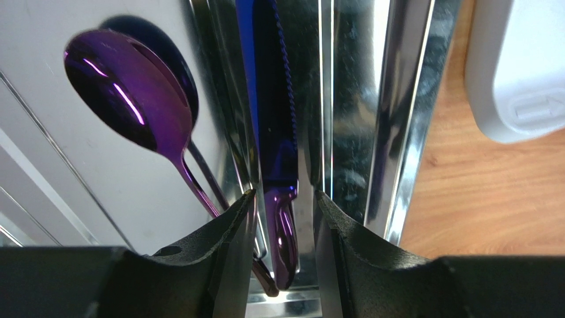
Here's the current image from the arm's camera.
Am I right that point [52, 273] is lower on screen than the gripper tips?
Yes

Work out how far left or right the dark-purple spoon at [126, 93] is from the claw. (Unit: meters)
Left 0.056 meters

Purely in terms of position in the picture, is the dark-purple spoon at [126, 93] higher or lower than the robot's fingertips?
Higher

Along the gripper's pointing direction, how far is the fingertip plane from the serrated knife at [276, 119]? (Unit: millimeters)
18 millimeters

